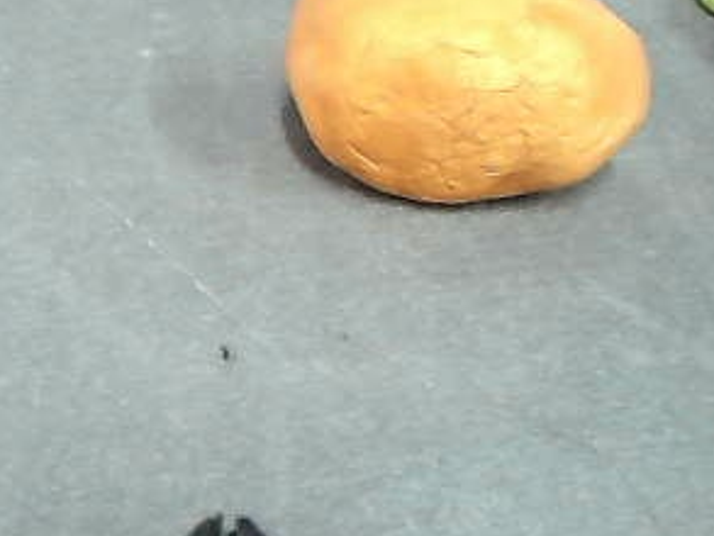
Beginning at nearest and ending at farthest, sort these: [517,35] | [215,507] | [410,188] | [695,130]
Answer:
[215,507], [517,35], [410,188], [695,130]

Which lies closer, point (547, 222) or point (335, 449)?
point (335, 449)

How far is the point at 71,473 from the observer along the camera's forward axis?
22.5 cm

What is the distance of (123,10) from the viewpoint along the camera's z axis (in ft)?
1.22

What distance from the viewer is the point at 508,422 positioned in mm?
246

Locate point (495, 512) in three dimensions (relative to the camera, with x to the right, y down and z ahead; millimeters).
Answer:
(28, 50, 227)

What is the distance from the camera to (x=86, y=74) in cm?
34.2

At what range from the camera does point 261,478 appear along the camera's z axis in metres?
0.23

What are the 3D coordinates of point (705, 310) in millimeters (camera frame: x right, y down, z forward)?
(83, 11, 278)

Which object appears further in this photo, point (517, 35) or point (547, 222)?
point (547, 222)

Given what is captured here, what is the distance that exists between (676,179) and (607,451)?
0.350ft

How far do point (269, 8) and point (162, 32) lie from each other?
3.9 centimetres

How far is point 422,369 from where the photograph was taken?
256 millimetres

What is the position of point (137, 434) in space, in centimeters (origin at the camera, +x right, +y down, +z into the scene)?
(-4.7, 3.6, 23.4)

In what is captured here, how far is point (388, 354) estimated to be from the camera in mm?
259

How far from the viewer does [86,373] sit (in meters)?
0.25

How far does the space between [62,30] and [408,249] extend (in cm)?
15.0

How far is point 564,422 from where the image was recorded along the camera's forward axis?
24.7cm

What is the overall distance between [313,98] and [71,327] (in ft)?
0.28

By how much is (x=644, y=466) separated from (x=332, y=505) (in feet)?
0.22

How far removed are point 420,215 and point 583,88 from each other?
0.171 feet

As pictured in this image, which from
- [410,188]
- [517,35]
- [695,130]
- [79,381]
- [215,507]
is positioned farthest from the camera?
[695,130]

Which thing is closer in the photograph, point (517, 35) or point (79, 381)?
point (79, 381)
